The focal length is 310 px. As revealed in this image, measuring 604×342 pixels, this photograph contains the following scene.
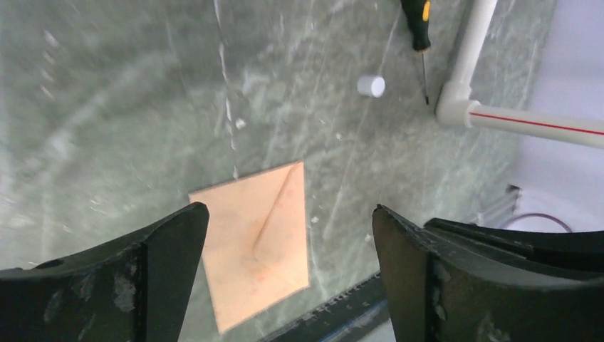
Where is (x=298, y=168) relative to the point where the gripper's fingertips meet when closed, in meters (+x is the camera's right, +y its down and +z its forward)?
(0.003, -0.022, 0.156)

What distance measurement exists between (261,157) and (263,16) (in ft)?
0.378

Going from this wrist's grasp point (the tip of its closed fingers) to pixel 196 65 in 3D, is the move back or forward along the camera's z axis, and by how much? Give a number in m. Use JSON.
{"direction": "forward", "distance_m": 0.073}

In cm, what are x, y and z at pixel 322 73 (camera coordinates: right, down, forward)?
(2.0, -9.3, 28.7)

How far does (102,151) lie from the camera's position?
20.5 cm

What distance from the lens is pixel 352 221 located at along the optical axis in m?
0.382

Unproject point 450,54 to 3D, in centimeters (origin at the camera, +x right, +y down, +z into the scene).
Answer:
(19.1, -15.1, 39.0)

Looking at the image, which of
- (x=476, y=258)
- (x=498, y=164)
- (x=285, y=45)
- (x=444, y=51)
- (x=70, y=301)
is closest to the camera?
(x=70, y=301)

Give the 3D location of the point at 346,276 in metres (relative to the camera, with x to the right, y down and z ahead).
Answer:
(0.061, 0.138, 0.412)

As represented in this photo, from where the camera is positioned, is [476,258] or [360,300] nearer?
[476,258]

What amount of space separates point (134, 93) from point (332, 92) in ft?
0.573

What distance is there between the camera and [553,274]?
16.2 centimetres

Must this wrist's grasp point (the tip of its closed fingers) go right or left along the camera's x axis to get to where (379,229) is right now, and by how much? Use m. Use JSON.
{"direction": "right", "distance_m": 0.041}

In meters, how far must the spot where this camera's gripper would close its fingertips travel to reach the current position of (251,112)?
0.134

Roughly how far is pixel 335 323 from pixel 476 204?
359mm

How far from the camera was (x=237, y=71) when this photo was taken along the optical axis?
0.241m

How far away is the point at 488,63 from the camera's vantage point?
17.72 inches

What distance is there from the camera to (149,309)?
94 millimetres

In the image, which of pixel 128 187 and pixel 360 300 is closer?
pixel 128 187

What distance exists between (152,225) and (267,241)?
0.686 ft

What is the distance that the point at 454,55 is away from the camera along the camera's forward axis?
0.395m

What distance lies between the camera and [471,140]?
492 millimetres

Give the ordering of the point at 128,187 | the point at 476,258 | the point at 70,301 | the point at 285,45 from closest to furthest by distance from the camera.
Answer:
the point at 70,301 → the point at 476,258 → the point at 128,187 → the point at 285,45

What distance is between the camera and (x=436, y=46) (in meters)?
0.370

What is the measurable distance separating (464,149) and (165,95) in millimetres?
447

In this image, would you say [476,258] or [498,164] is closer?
[476,258]

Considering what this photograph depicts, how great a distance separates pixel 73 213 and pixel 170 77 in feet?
0.374
